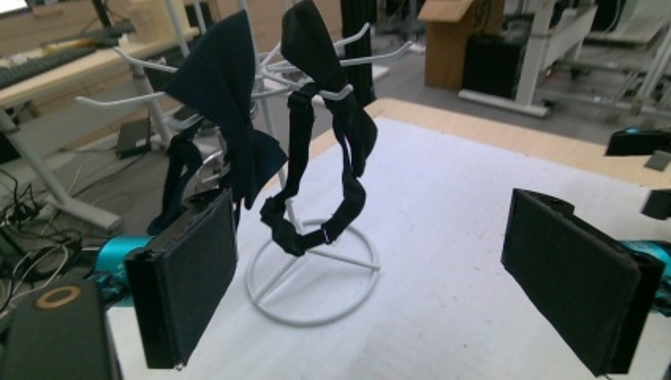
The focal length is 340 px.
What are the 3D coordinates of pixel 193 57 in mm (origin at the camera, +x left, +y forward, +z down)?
(63, 151, -58)

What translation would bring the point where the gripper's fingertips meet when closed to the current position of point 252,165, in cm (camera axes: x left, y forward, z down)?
(6.0, 9.4, -2.2)

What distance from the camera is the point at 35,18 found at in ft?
5.781

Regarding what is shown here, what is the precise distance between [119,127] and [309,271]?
2.351 m

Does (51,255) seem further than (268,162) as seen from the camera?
Yes

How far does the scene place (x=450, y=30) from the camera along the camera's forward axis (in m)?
1.966

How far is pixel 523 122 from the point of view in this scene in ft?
5.864

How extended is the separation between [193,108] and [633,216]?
0.444 m

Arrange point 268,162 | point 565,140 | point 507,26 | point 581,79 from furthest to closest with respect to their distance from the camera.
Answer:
point 507,26, point 581,79, point 565,140, point 268,162

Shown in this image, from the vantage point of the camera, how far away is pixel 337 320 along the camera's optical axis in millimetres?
306

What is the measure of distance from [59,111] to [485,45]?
207.9cm

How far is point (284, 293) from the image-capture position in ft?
1.101

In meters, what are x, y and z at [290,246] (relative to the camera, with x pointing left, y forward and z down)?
(0.031, 0.237, 0.039)

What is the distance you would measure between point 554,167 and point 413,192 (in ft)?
0.627

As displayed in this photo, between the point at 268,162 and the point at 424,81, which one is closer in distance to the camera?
the point at 268,162

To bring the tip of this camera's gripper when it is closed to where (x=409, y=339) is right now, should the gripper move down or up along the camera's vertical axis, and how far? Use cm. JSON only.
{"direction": "down", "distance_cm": 11.7}

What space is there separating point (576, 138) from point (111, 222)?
2.101 metres

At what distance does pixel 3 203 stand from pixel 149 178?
65.3 cm

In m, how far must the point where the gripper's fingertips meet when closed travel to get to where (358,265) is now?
0.251

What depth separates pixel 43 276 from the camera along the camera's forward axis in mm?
1244

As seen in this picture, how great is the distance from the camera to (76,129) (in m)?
1.505

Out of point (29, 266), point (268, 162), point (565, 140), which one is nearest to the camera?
point (268, 162)

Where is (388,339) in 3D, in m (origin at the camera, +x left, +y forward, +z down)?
(-0.044, 0.287, 0.125)

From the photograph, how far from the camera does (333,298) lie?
32.5 centimetres

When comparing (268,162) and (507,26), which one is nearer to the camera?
(268,162)

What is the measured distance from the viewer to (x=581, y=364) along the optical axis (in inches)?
10.08

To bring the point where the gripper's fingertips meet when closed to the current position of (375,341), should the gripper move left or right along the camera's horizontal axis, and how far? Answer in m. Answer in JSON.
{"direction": "right", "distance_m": 0.024}
